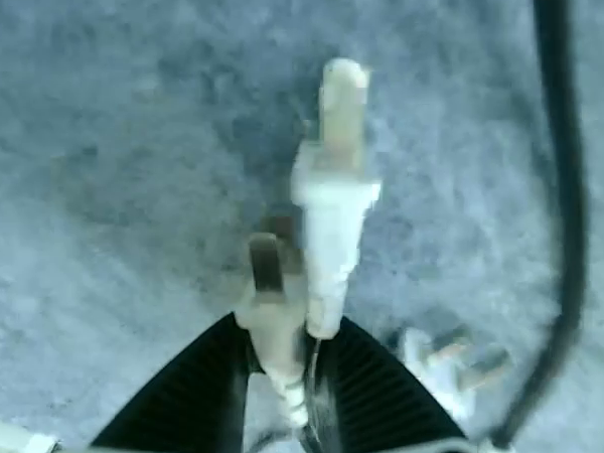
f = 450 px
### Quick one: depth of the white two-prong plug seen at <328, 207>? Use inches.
The depth is 3 in.

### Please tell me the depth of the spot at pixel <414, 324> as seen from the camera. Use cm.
Approximately 12 cm.

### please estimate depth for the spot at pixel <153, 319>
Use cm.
The camera is 14 cm from the spot at pixel <153, 319>.

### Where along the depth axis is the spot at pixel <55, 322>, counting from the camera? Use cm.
Estimated at 16 cm.

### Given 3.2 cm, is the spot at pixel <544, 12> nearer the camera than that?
No.

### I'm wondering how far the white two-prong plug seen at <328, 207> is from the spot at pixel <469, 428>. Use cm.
It comes to 10 cm.

